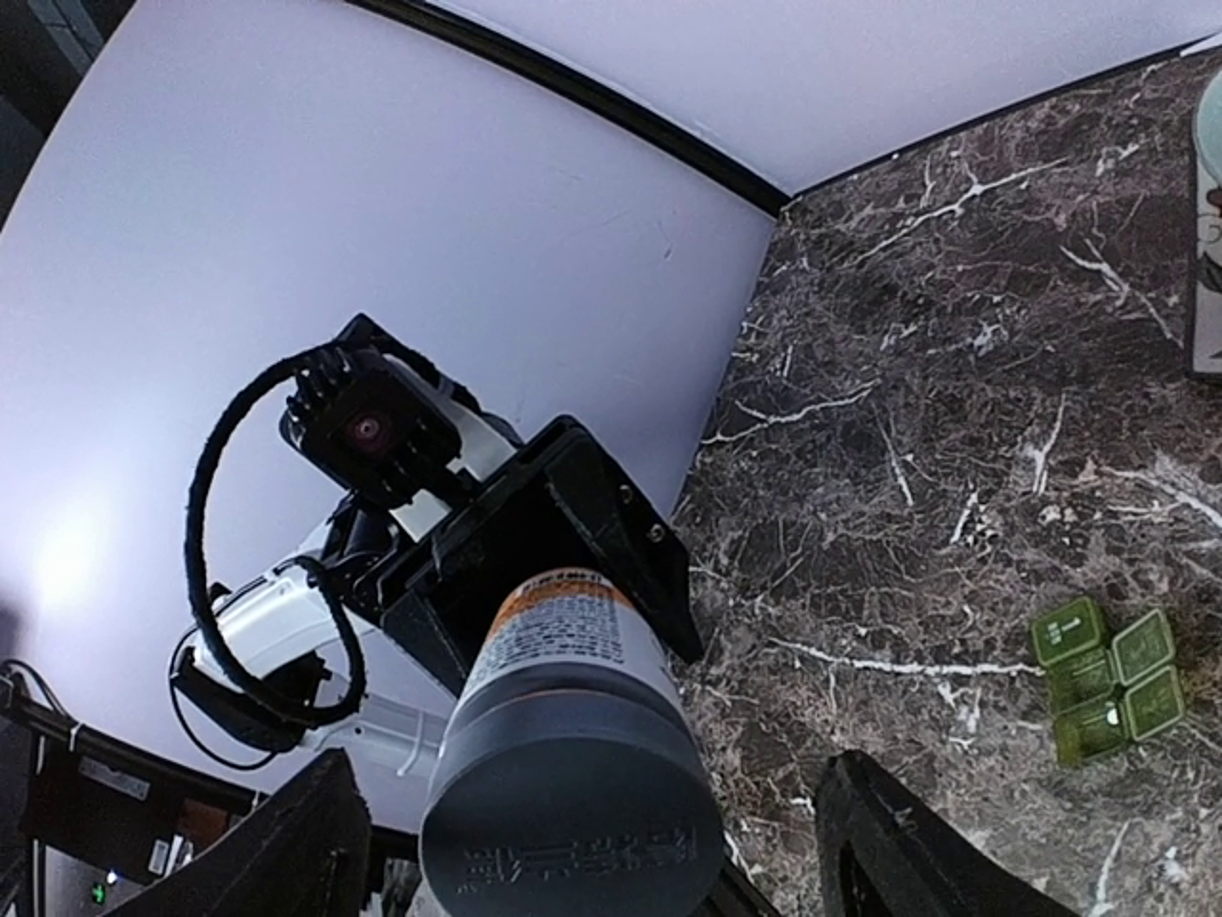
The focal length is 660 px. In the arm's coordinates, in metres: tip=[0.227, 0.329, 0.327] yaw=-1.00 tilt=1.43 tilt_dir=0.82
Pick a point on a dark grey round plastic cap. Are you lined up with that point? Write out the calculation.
Dark grey round plastic cap: at (569, 801)
Where the gripper would land if lowered straight down: (595, 792)
Error right in the picture ≈ -0.002 m
Error up in the picture ≈ -0.001 m
Picture right, in the arm's axes = (cos(yaw), sin(yaw)) = (cos(-1.00), sin(-1.00)) = (0.540, -0.841)
Picture up, in the arm's axes = (-sin(yaw), cos(yaw)) = (0.841, 0.540)
Move = error right × picture right + error up × picture up = -0.002 × (0.540, -0.841) + (-0.001) × (0.841, 0.540) = (-0.002, 0.001) m
Target = tip + move = (0.227, 0.329) + (-0.002, 0.001) = (0.225, 0.330) m
Distance to move = √((-0.002)² + 0.001²) = 0.002 m
Lined up (within 0.02 m)? 0.002 < 0.02, so yes
